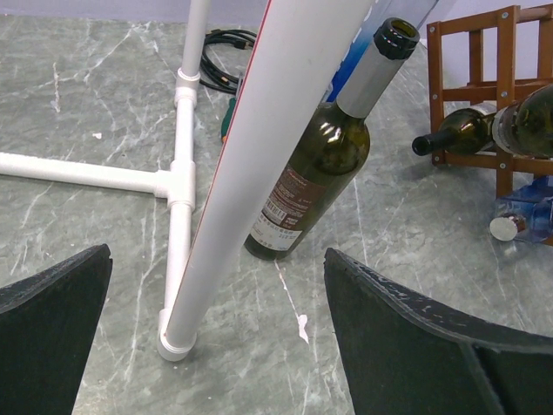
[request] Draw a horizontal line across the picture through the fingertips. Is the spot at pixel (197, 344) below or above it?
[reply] below
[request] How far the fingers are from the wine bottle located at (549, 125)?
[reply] 37.9 cm
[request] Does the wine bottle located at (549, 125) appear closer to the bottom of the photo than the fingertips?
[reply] no
